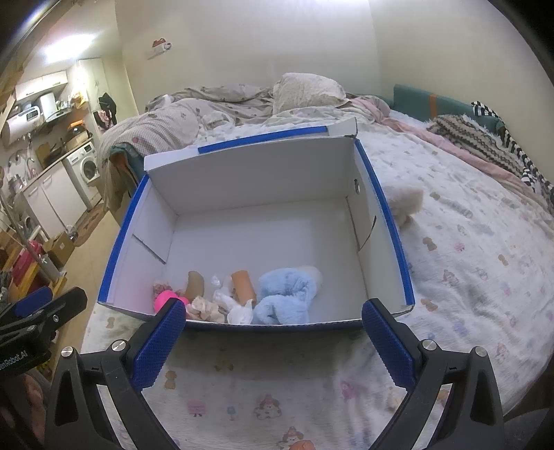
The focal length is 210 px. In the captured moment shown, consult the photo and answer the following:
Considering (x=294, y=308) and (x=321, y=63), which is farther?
(x=321, y=63)

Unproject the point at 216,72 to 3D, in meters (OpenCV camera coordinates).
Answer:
(-0.462, -1.308, 1.236)

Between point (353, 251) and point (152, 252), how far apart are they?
1.026ft

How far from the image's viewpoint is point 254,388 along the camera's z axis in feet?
0.651

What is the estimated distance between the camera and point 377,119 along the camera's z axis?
86.7cm

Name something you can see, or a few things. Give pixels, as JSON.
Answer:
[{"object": "patterned bedsheet", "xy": [467, 262]}]

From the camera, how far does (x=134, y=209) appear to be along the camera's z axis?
26.5 centimetres

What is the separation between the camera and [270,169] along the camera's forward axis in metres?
0.306

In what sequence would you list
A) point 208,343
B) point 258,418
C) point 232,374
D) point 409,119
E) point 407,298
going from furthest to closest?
point 409,119 > point 208,343 > point 232,374 > point 258,418 > point 407,298

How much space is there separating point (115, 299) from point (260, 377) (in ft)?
0.677

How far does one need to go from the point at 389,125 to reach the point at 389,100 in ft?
2.244

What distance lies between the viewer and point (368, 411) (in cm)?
15.6

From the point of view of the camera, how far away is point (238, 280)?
273 mm

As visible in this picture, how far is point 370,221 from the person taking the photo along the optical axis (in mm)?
245

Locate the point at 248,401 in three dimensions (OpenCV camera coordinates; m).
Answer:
(-0.030, 0.181, 0.188)

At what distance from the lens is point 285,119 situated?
2.959 feet

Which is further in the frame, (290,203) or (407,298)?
(290,203)

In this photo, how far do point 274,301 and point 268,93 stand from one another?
151.7cm
